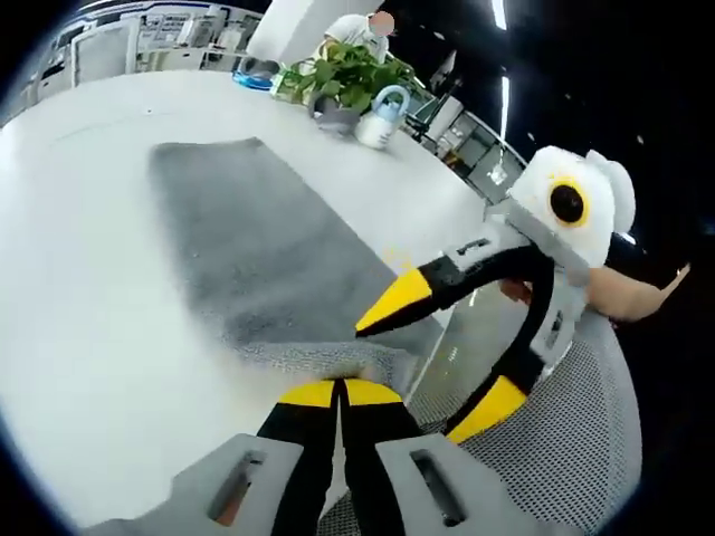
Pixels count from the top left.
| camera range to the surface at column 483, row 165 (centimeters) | 534.8 |
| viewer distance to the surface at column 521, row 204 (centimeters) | 11.7 |
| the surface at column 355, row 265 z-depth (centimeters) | 24.0 |
